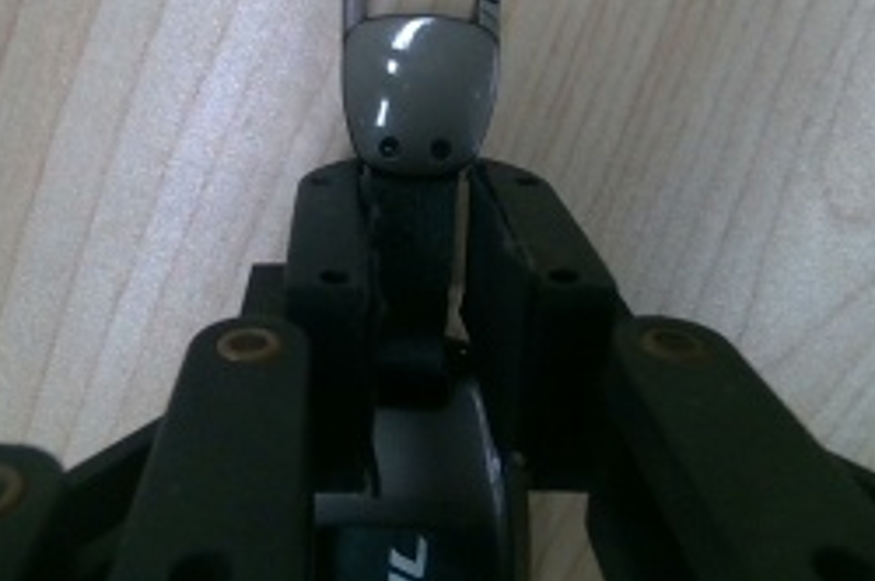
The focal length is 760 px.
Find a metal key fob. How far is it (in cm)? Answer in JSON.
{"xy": [418, 68], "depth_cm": 8.4}
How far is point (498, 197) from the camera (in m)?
0.086
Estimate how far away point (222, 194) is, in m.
0.113
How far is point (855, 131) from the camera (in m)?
0.104
